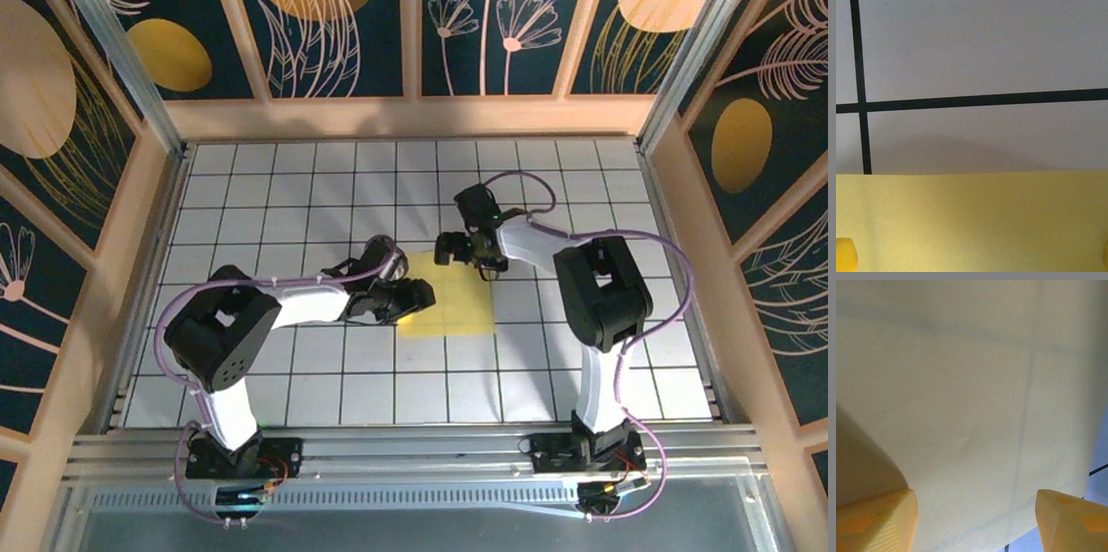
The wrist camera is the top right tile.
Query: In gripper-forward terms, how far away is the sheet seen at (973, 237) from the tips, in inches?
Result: 0.4 in
